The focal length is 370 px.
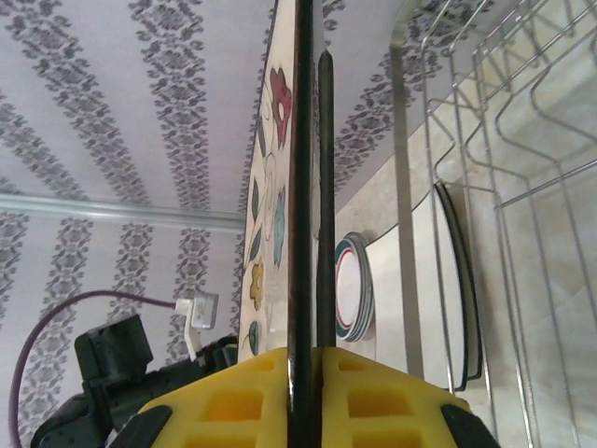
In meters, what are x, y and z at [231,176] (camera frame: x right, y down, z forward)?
(-0.130, -0.099, 0.715)

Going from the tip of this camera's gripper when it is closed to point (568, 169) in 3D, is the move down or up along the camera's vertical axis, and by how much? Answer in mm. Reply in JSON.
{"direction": "up", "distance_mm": 81}

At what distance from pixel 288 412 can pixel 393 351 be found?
1.582 feet

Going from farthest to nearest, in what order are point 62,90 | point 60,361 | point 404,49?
1. point 60,361
2. point 62,90
3. point 404,49

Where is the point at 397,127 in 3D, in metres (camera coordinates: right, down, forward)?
(0.090, -0.092, 0.334)

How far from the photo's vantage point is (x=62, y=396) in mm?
745

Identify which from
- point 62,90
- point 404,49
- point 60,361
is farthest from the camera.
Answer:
point 60,361

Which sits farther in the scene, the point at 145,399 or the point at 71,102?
the point at 71,102

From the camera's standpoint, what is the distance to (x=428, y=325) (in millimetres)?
459

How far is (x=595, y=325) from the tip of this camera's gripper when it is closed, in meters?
0.265

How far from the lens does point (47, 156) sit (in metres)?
0.648

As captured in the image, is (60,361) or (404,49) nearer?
(404,49)

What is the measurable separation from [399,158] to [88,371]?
397 millimetres

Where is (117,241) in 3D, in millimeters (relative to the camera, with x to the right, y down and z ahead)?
(-423, 31, 851)

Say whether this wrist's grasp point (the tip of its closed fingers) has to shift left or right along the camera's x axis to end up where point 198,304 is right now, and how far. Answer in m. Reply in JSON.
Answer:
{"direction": "left", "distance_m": 0.117}

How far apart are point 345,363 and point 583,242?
0.275 meters

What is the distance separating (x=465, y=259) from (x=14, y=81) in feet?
1.923

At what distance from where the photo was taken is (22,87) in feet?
1.553

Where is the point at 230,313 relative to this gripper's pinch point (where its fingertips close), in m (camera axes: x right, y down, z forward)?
(-0.160, 0.165, 0.771)

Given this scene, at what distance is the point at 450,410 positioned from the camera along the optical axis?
0.204ft

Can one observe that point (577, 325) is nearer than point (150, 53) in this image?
Yes

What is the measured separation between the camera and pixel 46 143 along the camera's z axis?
607mm

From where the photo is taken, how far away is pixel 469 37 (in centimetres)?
37.0

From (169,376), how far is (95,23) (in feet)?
1.270

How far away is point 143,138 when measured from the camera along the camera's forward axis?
589mm

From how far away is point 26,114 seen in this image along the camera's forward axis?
53.1 cm

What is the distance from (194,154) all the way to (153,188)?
189 mm
